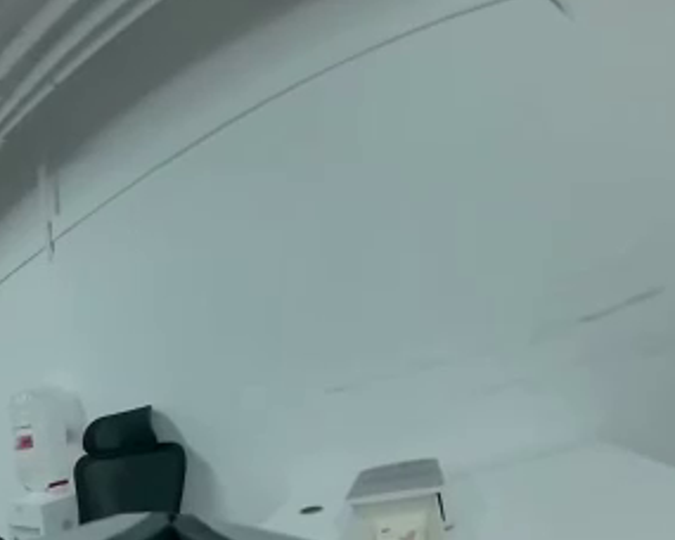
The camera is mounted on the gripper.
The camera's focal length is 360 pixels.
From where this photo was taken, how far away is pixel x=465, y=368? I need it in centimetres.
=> Looks like 101.8cm.
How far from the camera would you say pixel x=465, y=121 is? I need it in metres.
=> The depth is 1.209m.
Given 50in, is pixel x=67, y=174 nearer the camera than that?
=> No
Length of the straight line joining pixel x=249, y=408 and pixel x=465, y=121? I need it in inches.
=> The distance is about 45.1in.
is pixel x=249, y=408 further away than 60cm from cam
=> Yes
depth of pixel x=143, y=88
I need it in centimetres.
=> 158.9cm from the camera.
